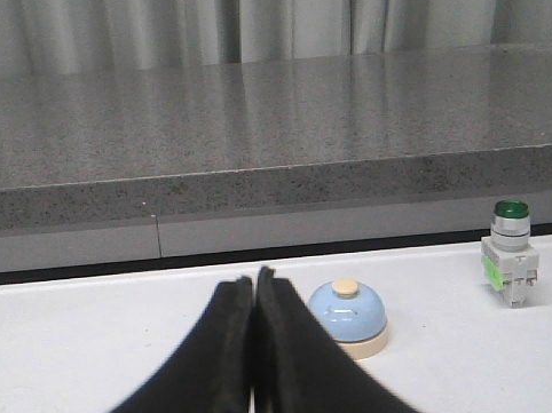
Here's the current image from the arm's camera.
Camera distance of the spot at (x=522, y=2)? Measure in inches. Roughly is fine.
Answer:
Looks like 45 in.
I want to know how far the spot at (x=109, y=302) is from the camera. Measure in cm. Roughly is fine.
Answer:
Close to 49 cm.
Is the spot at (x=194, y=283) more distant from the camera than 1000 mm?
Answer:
No.
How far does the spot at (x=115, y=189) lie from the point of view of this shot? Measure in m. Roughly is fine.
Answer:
Estimated at 0.50 m.
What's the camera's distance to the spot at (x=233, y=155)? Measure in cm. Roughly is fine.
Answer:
Roughly 55 cm.
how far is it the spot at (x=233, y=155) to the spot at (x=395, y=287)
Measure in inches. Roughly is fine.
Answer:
roughly 8 in
